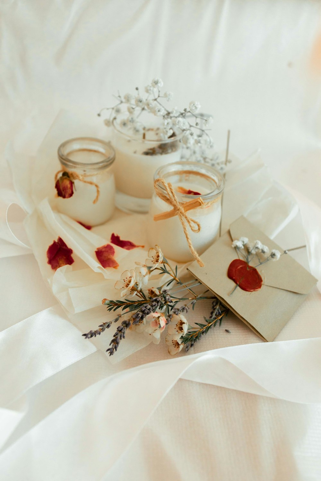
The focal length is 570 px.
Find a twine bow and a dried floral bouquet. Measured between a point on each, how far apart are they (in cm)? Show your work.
Twine bow: at (179, 212), depth ≈ 50.6 cm
Dried floral bouquet: at (158, 307), depth ≈ 46.9 cm
Offset in the image plane ≈ 8.2 cm
Depth offset = 50.6 − 46.9 = 3.7 cm
Straight-line distance = √(offset in the image plane² + depth offset²) = √(8.2² + 3.7²) = 9.0 cm
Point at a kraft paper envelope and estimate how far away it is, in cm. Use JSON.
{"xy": [272, 274], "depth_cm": 51.9}
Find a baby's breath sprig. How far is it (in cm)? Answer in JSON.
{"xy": [168, 117], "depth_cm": 57.3}
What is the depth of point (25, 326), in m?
0.48
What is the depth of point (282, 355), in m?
0.46
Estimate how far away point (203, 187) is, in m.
0.56
